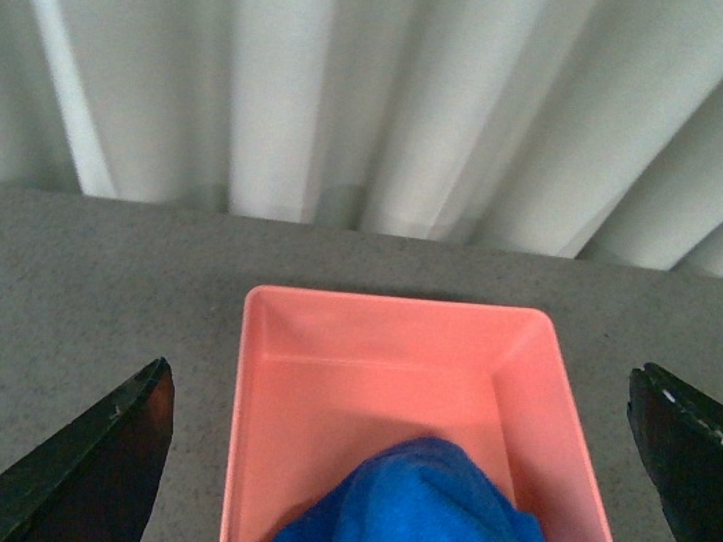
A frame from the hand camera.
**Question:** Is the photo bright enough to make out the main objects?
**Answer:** Yes, the lighting is bright enough to make out the main objects clearly.

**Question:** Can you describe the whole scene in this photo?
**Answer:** A salmon-pink open container sits on a dark grey speckled surface, with a crumpled blue cloth-like item inside it. Pale curtain-like fabric hangs in folds behind it. Dark gripper fingers reach in from the left and right edges.

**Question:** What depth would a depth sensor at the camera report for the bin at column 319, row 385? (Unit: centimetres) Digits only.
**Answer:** 48.4

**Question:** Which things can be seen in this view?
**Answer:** A pinkish bin, a blue cloth-like item, a dark speckled surface, pale draped fabric and two black gripper fingers are in view.

